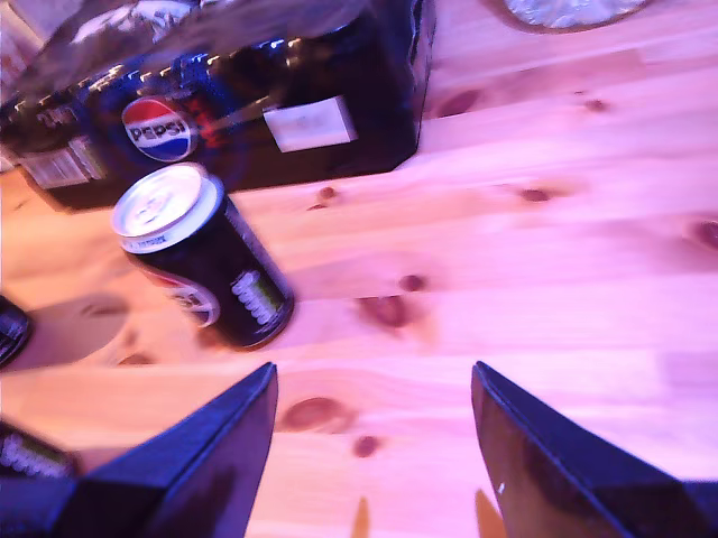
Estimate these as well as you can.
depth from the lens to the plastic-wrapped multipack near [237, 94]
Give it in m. 0.382 m
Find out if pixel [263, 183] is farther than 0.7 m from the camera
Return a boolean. false
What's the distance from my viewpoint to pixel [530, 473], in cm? 9.6 cm
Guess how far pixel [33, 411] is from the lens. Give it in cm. 36.6 cm
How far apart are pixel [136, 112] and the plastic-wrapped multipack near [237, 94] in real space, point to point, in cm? 9.4 cm
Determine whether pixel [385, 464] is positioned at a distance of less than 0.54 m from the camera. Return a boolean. true
